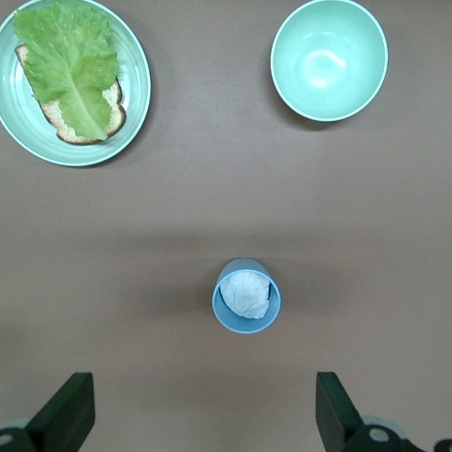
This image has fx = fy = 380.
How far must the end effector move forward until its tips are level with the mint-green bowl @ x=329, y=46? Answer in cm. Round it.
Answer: 33 centimeters
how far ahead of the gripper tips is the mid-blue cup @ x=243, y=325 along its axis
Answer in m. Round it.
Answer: 0.29 meters
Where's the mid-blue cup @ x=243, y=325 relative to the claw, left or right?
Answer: Right
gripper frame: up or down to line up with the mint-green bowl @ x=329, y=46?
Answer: Up
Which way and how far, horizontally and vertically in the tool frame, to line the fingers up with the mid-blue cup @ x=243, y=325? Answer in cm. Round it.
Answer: Right 3 centimeters, down 7 centimeters
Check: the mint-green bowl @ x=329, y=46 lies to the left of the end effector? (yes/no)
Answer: No
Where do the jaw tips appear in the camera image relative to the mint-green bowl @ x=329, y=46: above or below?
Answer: Below
